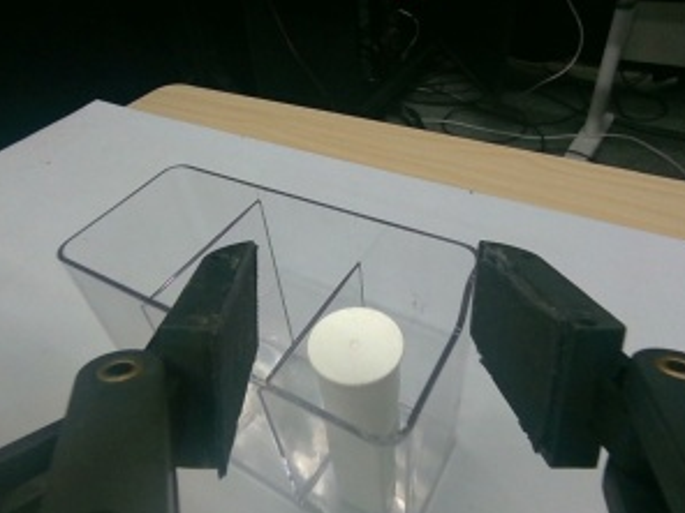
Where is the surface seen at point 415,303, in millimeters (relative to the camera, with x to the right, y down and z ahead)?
(25, 16, 175)

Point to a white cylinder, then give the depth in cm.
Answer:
(357, 357), 13.5 cm

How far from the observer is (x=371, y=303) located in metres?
0.187

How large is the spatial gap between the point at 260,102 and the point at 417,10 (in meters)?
1.510

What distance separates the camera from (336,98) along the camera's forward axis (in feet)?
5.061

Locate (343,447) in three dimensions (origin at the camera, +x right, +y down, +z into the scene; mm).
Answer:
(0, 49, 131)

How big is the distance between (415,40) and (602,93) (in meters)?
0.719

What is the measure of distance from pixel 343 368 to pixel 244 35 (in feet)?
4.284

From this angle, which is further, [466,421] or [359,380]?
[466,421]

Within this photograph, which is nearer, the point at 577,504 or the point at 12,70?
the point at 577,504

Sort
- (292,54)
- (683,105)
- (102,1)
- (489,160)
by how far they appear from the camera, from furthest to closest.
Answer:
(683,105) > (292,54) > (102,1) > (489,160)

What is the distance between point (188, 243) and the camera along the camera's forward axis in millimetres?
207

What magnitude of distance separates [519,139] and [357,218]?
4.933 ft

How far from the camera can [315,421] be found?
13.2cm

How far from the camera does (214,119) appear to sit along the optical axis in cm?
49.1

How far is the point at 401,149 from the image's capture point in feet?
1.387

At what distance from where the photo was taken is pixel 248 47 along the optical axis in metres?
1.281

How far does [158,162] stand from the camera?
0.405 meters
